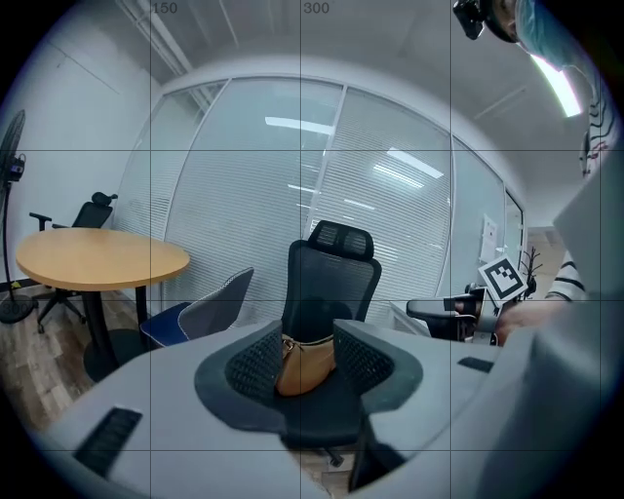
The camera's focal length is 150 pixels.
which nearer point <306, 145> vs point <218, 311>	Point <218, 311>.
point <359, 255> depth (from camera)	0.800 meters.
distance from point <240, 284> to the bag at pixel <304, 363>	0.408 meters.
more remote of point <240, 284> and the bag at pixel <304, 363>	Point <240, 284>.
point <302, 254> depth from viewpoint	0.792 meters.
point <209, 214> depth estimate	0.893 meters.
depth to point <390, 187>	0.913 meters.
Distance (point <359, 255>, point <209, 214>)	1.015 meters.
